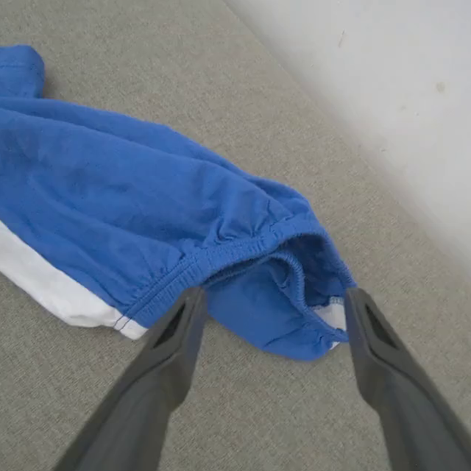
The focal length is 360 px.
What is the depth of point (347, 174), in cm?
35.0
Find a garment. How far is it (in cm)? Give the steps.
Position in the image: (116, 218)
Edges: (31, 296), (129, 117)
Size in pixels = sqrt((129 - 31)^2 + (296 - 117)^2) = 204 px
True size ≈ 13.5 cm
Distance from the camera = focal length * true size / size in pixels = 360 * 13.5 / 204 = 23.8 cm
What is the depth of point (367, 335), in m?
0.088
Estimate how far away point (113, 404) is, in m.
0.069
